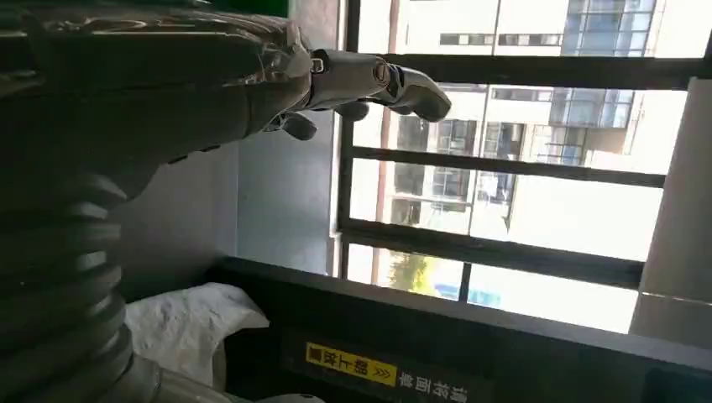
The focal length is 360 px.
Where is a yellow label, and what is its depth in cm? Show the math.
Position in the image: (347, 363)
Opposite edges: (306, 352), (396, 376)
Size in pixels = sqrt((396 - 306)**2 + (376 - 352)**2) = 93 px
Physical size ~ 8.9 cm
Depth = focal length * physical size / size in pixels = 360 * 8.9 / 93 = 34.5 cm
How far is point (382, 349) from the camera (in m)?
0.32
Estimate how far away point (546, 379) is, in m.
0.27
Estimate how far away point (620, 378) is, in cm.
25.5
